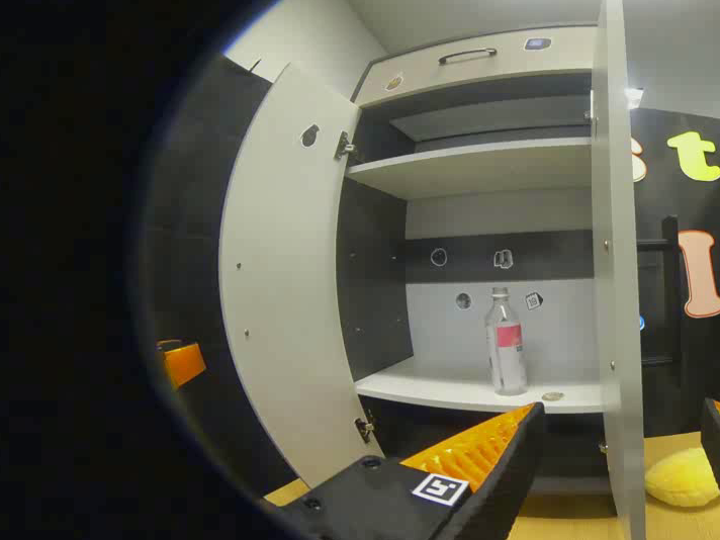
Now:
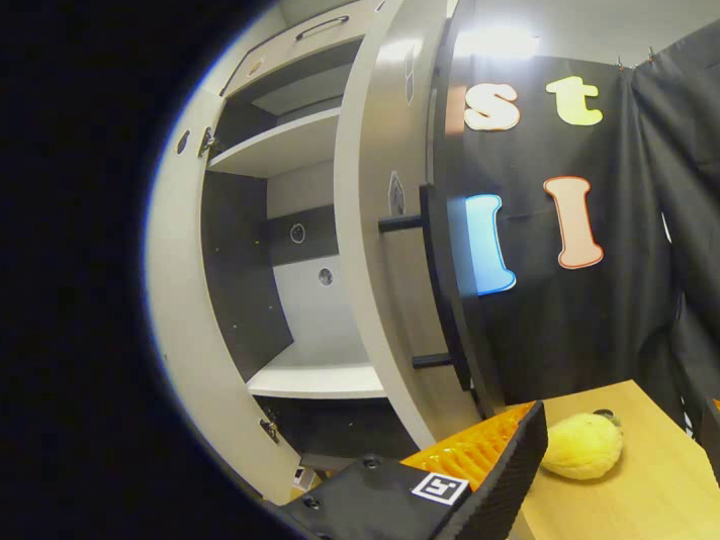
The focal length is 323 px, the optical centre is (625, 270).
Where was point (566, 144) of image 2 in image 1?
[690, 198]
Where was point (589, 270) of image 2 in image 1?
[711, 320]
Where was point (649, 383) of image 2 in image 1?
out of view
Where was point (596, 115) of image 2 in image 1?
[715, 171]
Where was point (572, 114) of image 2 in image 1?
[694, 170]
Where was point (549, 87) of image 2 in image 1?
[670, 142]
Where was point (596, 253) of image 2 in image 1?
[718, 304]
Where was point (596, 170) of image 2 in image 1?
[718, 224]
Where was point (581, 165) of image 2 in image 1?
[705, 219]
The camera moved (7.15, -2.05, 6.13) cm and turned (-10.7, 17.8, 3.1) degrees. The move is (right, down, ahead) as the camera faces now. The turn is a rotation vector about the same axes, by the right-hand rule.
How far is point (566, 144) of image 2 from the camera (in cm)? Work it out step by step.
Same point in image 1: (690, 198)
Lens distortion: too large to triangulate
Depth by eye: about 97.9 cm
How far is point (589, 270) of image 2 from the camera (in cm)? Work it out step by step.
Same point in image 1: (711, 320)
Lens distortion: too large to triangulate
Depth by eye: about 100.9 cm
